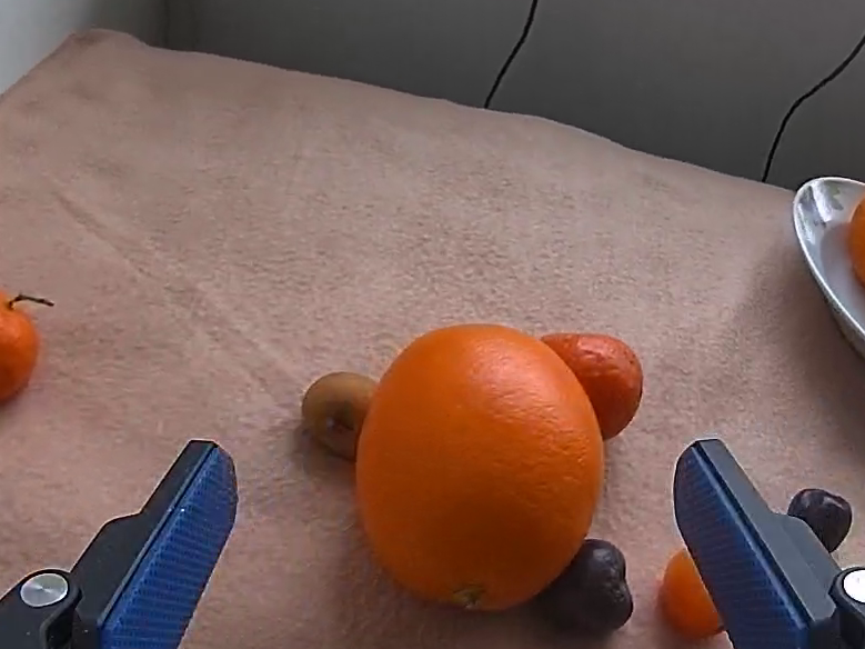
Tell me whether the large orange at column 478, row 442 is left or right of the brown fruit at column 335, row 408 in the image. Right.
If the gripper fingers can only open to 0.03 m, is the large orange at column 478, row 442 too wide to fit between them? Yep.
